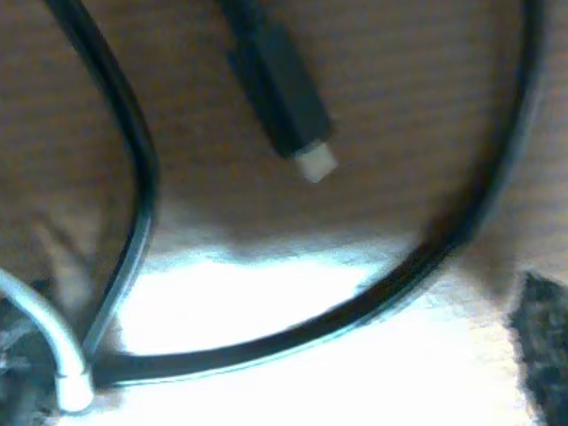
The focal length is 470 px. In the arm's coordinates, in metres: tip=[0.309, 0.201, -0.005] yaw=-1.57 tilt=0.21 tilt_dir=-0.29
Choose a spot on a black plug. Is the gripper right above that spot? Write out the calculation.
Black plug: at (267, 61)
Spot straight below the gripper: (274, 315)
Offset right in the picture ≈ -0.002 m
Offset up in the picture ≈ 0.055 m
Picture right, in the arm's axes = (cos(yaw), sin(yaw)) = (cos(-1.57), sin(-1.57)) = (0.001, -1.000)
Picture up, in the arm's axes = (-sin(yaw), cos(yaw)) = (1.000, 0.001)
Move = offset right × picture right + offset up × picture up = -0.002 × (0.001, -1.000) + 0.055 × (1.000, 0.001) = (0.055, 0.002) m
New position = tip + move = (0.309, 0.201) + (0.055, 0.002) = (0.364, 0.203) m
Length of the move = √(0.055² + 0.002²) = 0.055 m
Lined up (within 0.02 m)? 0.055 ≥ 0.02, so no
